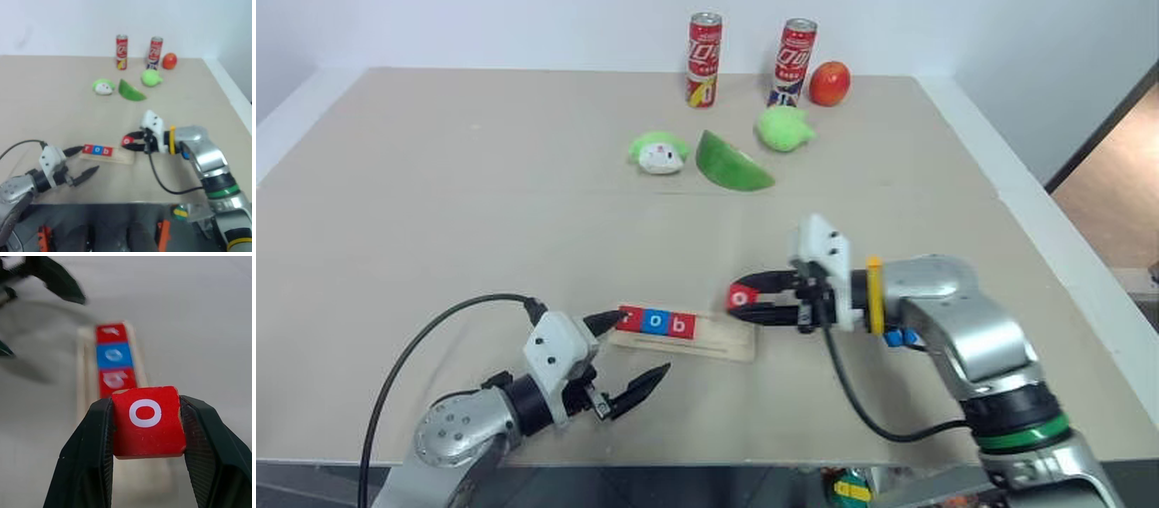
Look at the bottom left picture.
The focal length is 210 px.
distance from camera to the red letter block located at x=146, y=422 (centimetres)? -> 8.9 centimetres
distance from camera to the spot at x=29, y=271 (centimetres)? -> 18.8 centimetres
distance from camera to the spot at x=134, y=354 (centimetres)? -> 20.5 centimetres
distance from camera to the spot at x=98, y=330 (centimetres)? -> 21.5 centimetres
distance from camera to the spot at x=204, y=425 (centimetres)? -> 7.0 centimetres
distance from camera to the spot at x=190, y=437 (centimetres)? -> 7.9 centimetres
